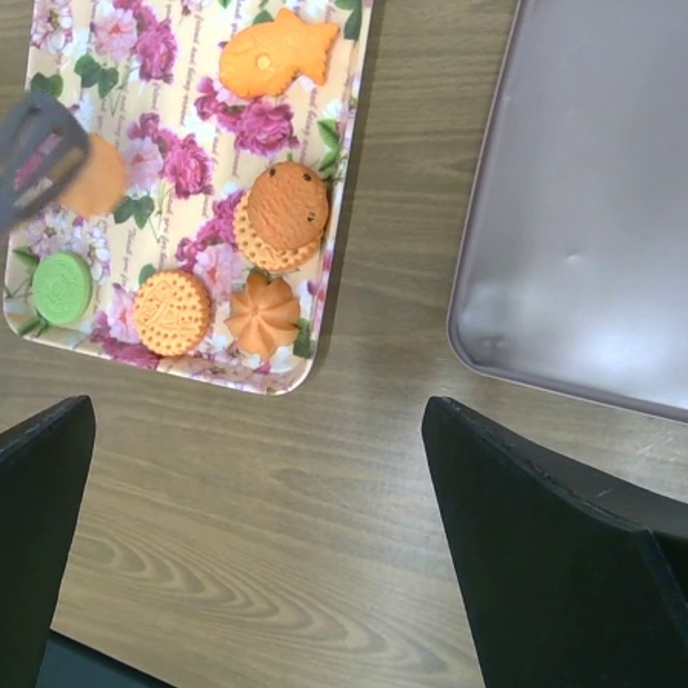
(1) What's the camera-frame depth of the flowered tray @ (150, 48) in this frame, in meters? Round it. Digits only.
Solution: 0.34
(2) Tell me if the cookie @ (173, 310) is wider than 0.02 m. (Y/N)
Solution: Y
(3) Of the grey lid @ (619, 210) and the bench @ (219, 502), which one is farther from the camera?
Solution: bench
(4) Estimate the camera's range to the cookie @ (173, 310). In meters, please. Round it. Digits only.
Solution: 0.33
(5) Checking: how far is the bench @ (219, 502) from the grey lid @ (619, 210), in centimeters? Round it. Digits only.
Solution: 24
